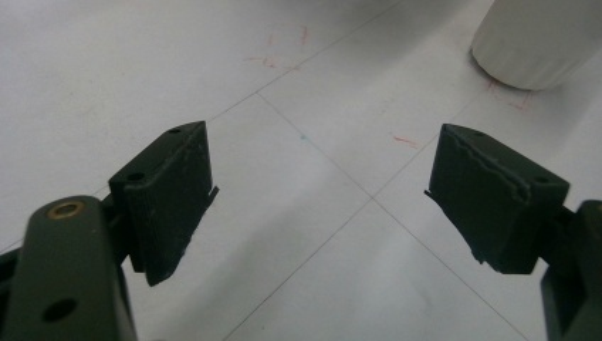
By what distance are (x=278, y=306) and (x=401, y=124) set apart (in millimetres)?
119

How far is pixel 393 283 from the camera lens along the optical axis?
0.136 m

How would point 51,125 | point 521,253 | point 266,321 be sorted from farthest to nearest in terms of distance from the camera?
point 51,125 → point 266,321 → point 521,253

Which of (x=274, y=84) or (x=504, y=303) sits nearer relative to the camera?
(x=504, y=303)

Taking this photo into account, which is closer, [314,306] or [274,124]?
[314,306]

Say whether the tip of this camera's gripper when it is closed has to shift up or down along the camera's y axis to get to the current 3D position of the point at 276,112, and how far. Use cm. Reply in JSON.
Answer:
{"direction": "up", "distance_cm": 2.9}

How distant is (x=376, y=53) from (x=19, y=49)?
22.7 cm

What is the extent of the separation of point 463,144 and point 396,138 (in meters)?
0.098

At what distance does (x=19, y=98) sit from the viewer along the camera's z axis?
17.2 centimetres

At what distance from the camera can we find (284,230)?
0.145 m

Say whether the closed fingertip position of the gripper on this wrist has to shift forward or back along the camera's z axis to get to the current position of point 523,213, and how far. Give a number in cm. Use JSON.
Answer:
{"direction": "back", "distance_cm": 4.4}

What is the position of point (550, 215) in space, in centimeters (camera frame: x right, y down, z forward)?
(5.2, 0.9, 6.4)

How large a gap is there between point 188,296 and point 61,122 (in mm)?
120

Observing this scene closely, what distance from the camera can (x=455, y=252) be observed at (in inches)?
5.69

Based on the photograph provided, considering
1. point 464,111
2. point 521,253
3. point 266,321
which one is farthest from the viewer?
point 464,111

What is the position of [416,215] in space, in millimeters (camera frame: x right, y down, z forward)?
(57, 22, 152)

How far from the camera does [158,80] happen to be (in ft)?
0.607

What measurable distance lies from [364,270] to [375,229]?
2.1 centimetres

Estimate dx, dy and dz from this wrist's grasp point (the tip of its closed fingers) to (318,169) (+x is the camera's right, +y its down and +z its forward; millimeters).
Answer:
(4, 4, 54)

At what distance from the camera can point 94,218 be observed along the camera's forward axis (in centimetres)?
6.9

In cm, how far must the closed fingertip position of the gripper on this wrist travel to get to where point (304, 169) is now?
5.4

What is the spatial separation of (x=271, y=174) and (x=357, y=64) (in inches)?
3.83

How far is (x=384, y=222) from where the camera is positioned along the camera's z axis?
150mm

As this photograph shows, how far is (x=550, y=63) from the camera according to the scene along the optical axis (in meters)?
0.171

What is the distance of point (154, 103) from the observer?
0.177 m

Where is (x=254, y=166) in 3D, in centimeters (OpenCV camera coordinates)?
(-2.4, -0.2, 16.0)

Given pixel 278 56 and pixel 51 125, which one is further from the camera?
pixel 278 56
